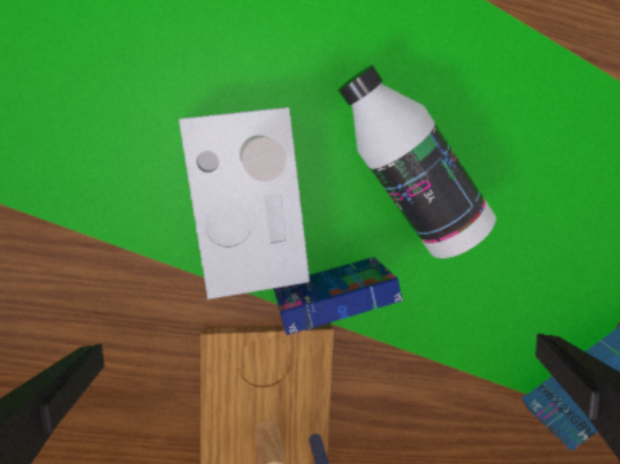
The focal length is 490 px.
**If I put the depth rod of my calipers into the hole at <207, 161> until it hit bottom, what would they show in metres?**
0.018

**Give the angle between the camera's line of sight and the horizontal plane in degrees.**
74

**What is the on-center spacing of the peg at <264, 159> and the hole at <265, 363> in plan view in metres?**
0.167

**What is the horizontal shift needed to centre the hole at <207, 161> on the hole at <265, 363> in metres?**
0.166

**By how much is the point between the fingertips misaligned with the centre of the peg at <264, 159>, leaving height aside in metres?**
0.032

